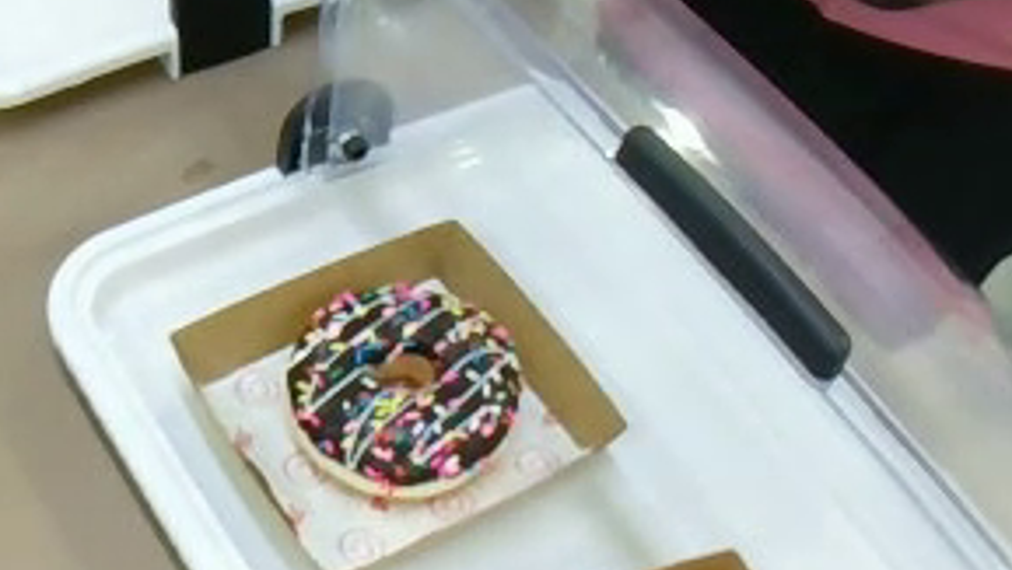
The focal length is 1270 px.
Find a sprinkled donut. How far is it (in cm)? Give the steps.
Position in the image: (404, 375)
Endpoints: (288, 391), (520, 391)
Span in pixels = 520 − 288 = 232 px
Actual span ≈ 9.1 cm
Depth = focal length × actual span ÷ span in pixels = 1270 × 9.1 ÷ 232 = 49.8 cm
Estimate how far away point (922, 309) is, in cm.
35.6
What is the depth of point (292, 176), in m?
0.560
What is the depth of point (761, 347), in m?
0.572
